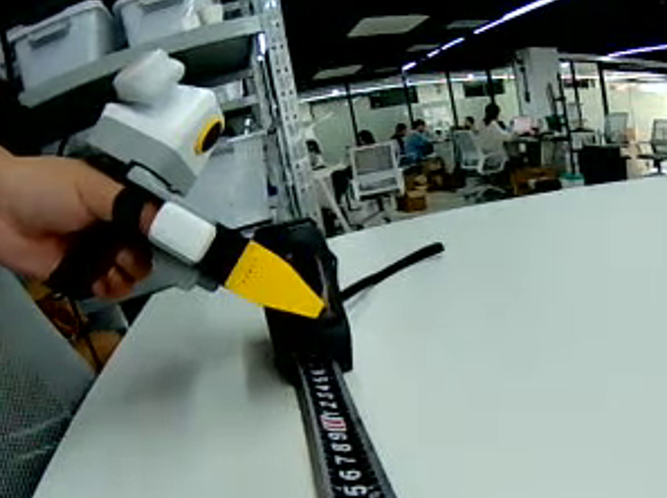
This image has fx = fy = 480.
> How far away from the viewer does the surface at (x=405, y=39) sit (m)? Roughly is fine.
About 5.67 meters.
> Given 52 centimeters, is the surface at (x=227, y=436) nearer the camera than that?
yep
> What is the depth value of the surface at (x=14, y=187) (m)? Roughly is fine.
About 0.24 meters.
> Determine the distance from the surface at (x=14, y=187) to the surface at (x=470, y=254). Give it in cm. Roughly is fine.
I get 39 centimeters.
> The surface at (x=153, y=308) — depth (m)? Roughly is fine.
That's 0.56 meters.
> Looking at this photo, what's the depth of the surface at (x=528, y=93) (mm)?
Roughly 5501 millimeters from the viewpoint.
